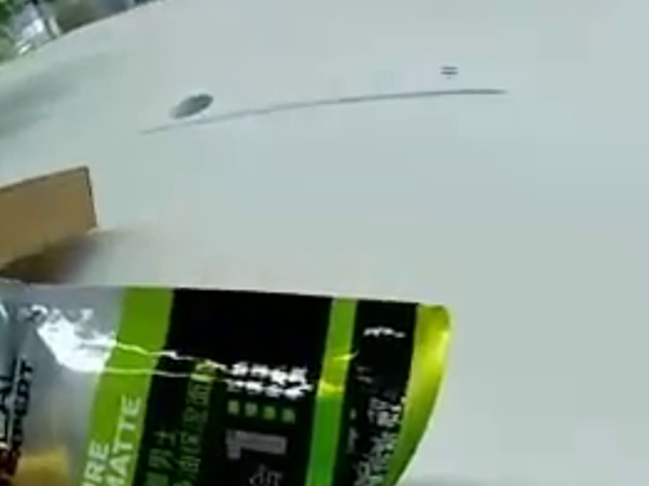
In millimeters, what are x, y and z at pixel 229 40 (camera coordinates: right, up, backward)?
(-104, 238, -572)

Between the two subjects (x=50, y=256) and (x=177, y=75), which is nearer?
(x=50, y=256)

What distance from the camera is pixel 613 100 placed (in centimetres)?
32.0

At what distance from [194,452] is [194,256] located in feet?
0.538

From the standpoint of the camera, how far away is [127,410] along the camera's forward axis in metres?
0.135

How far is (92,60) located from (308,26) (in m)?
0.369

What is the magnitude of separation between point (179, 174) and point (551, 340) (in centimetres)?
26.2

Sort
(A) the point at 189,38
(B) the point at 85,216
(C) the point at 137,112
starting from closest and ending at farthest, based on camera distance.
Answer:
(B) the point at 85,216
(C) the point at 137,112
(A) the point at 189,38

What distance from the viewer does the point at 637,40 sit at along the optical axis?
39.8 cm

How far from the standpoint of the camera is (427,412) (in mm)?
119

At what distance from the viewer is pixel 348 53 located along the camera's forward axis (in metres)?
0.456

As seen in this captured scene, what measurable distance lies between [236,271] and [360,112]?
0.160 m

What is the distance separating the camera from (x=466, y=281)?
8.79 inches

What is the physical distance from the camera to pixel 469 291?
0.719 ft

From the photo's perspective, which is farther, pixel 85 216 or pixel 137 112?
pixel 137 112

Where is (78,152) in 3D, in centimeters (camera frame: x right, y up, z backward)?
(-22.3, 9.2, -44.3)

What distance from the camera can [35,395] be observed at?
14.3 centimetres

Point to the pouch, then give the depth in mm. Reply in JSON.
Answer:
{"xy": [196, 430], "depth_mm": 128}
